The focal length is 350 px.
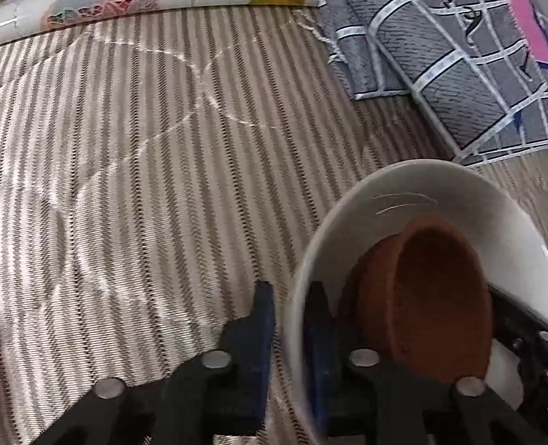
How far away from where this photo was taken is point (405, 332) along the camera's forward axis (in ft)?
0.42

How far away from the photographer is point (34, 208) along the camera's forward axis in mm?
138

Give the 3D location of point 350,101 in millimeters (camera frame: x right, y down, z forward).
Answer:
(46, -73, 197)

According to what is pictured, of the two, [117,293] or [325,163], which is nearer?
[117,293]

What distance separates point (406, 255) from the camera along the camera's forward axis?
124mm

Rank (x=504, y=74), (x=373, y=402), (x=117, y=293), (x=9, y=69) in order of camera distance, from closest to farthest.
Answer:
(x=373, y=402) → (x=117, y=293) → (x=9, y=69) → (x=504, y=74)

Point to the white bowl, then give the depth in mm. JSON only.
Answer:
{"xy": [410, 207], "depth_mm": 132}

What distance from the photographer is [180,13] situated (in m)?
0.20

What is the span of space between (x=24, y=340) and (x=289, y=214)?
13.8 centimetres

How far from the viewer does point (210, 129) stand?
171 millimetres

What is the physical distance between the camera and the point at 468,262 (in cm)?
12.1

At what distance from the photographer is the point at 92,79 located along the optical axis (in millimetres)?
167

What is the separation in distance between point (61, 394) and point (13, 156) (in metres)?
0.12

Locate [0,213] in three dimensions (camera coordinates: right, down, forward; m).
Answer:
(-0.135, -0.002, 0.132)

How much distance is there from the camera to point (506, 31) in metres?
0.20

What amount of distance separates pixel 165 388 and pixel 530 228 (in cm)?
14.4

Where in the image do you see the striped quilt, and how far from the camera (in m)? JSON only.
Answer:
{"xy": [94, 161], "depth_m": 0.152}

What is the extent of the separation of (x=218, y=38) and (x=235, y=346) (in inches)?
7.30

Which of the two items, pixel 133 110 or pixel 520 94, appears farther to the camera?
pixel 520 94
